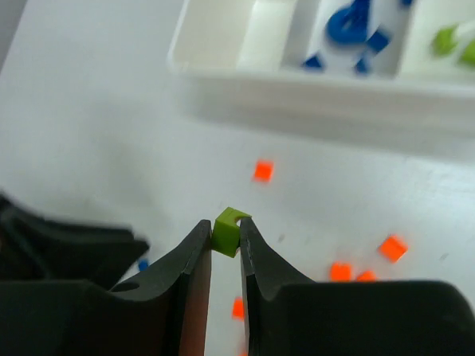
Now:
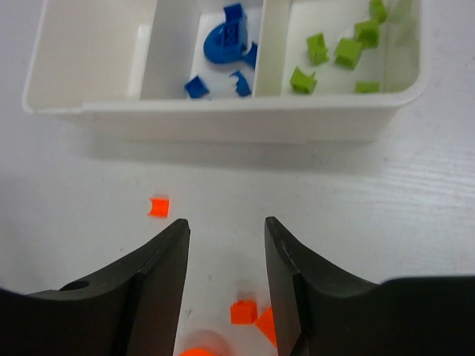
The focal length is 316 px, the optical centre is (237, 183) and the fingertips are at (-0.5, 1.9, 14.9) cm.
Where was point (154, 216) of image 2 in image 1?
[256, 180]
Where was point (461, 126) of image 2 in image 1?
out of view
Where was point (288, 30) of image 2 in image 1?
[414, 20]
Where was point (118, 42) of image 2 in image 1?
[238, 14]
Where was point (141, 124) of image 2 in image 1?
[275, 92]
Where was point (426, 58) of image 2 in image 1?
out of view
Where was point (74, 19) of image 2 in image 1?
out of view
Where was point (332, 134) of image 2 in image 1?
[458, 123]
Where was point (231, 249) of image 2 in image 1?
[331, 218]
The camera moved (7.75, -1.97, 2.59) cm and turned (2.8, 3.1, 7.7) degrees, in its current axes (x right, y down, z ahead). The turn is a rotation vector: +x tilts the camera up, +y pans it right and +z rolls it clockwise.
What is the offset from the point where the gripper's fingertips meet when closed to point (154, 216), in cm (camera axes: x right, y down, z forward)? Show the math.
Match in image 1: (256, 180)
Lens distortion: small
Corrected for the turn = (256, 180) rotated by (-2.8, -3.1, -7.7) degrees = (239, 194)
Shift in x = 239 - 154 = 85 px
Pixels from centre = 239 - 237 = 2 px
Depth = (focal length · move right - pixels from centre · move ahead) / shift = (316 · 7.75 - 2 · 2.59) / 85 = (2449 - 5.18) / 85 = 2443.82 / 85 = 28.8 cm
Right of the camera = (x - centre x) · depth / focal length = (154 - 237) · 28.8 / 316 = -7.6 cm
Down from the camera = (y - centre y) · depth / focal length = (216 - 183) · 28.8 / 316 = 3.0 cm
From the fingertips = (right, down, depth) - fingertips = (-7.6, 3.0, 28.8) - (-0.5, 1.9, 14.9) = (-7.1, 1.1, 13.9) cm
Would the fingertips close on that exact spot? no
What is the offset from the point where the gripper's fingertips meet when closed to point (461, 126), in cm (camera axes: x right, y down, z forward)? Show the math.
Match in image 1: out of view, so can't triangulate
Estimated depth ≈ 21.1 cm
Right of the camera ≈ 15.2 cm
Down from the camera ≈ -3.9 cm
From the fingertips = (right, down, depth) - fingertips = (15.2, -3.9, 21.1) - (-0.5, 1.9, 14.9) = (15.7, -5.8, 6.2) cm
Would the fingertips close on that exact spot? no
